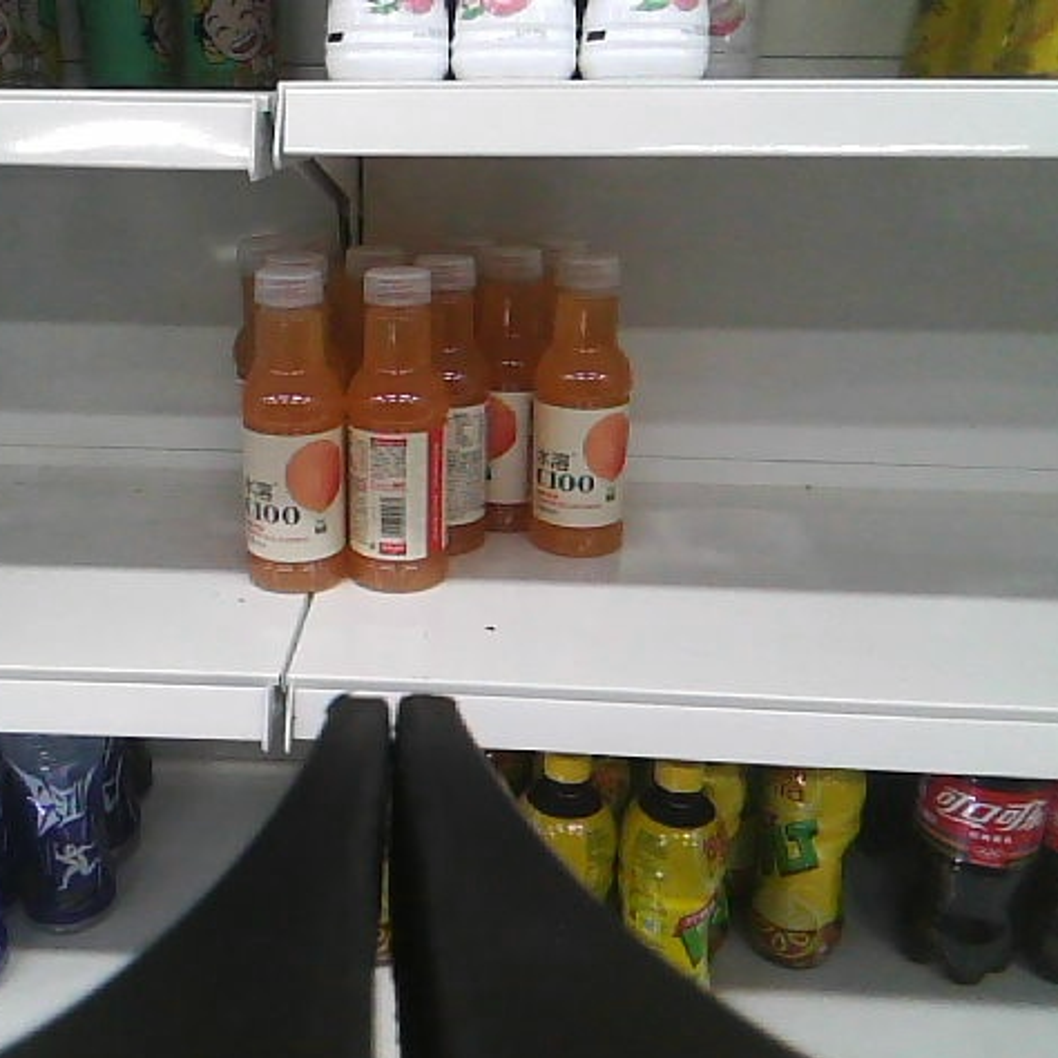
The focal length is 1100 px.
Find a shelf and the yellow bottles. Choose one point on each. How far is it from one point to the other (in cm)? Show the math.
Shelf: pixel (686, 650), depth ≈ 62.4 cm
Yellow bottles: pixel (677, 862), depth ≈ 68.2 cm
Gap in the image plane ≈ 13.8 cm
Depth gap = 68.2 - 62.4 = 5.8 cm
Distance = √(gap in the image plane² + depth gap²) = √(13.8² + 5.8²) = 15.0 cm
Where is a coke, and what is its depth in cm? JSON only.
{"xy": [972, 824], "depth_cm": 73.5}
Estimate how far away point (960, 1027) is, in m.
0.743
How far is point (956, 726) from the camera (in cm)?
56.1
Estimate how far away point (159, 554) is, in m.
0.750
